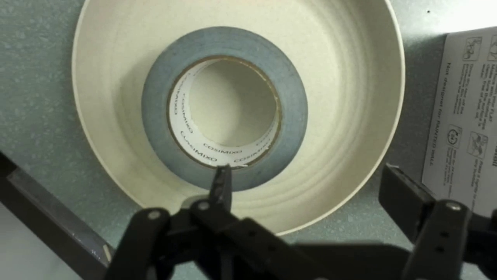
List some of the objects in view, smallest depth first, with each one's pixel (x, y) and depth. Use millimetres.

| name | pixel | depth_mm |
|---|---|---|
| white printed box | [460, 165] | 205 |
| gray tape roll | [193, 162] | 208 |
| beige bowl | [347, 55] | 230 |

